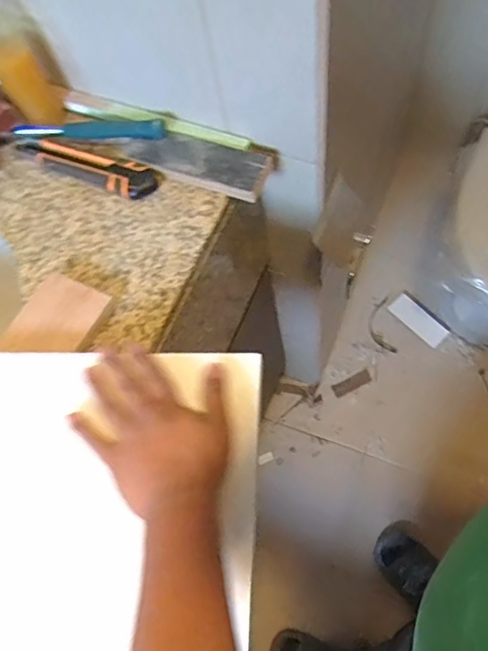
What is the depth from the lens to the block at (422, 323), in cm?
150.8
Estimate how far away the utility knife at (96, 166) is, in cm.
63.0
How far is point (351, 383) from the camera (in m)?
1.458
